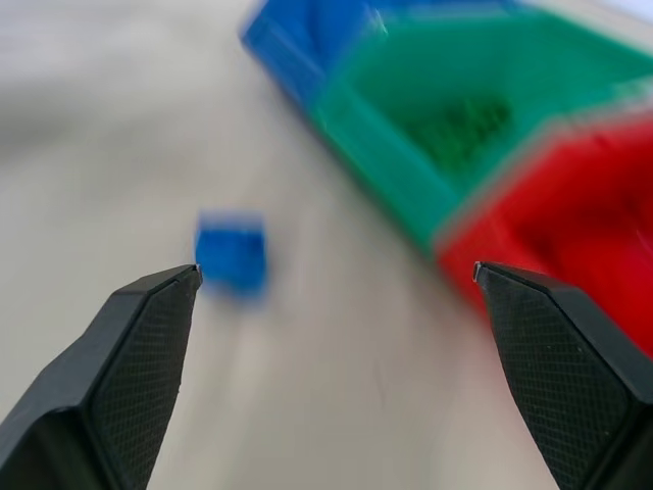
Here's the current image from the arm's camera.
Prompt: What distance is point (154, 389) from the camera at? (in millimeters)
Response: 72 millimeters

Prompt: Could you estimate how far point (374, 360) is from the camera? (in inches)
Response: 6.8 inches

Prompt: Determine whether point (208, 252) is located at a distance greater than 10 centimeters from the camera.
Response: yes

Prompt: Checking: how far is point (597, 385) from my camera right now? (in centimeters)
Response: 6.0 centimeters

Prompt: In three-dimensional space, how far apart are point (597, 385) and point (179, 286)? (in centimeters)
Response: 7.8 centimeters

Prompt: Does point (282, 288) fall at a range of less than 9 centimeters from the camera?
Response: no

